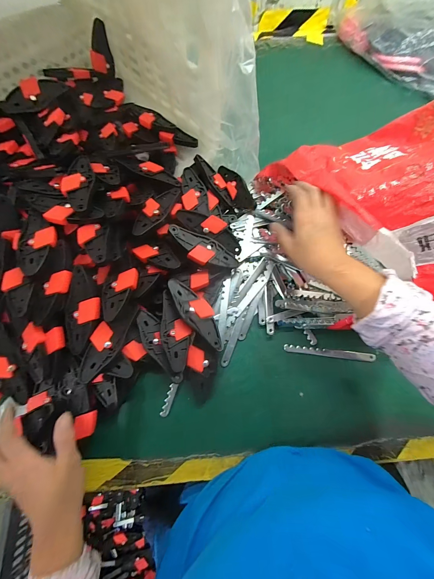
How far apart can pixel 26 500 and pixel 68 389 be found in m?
0.130

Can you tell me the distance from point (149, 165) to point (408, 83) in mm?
653

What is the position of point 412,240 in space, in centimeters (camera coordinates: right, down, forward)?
(31.5, -7.9, 39.7)

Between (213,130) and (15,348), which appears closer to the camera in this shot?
(15,348)

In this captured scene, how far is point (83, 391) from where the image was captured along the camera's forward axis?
360 mm

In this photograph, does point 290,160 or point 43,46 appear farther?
point 43,46

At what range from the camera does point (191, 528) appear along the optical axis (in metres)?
0.298

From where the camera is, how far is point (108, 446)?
0.356 metres

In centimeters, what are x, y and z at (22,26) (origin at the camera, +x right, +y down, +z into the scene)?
(-35.4, -47.8, 44.9)

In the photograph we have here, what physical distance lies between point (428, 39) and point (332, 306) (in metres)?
0.665

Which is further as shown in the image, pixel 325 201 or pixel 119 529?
pixel 119 529

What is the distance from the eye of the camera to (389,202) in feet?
1.220

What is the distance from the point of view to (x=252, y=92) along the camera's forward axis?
1.178 feet

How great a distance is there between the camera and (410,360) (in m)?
0.288

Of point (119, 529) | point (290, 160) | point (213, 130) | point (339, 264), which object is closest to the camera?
point (339, 264)

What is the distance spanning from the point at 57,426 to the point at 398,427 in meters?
0.475

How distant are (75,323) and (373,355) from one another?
1.556ft

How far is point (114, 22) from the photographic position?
0.442 m

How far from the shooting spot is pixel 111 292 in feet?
1.190

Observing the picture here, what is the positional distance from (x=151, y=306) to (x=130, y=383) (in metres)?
0.126

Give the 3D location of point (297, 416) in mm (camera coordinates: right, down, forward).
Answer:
(126, 198, 383)

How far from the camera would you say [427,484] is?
70.7 centimetres

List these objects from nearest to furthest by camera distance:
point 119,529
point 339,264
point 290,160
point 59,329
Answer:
point 339,264
point 59,329
point 290,160
point 119,529
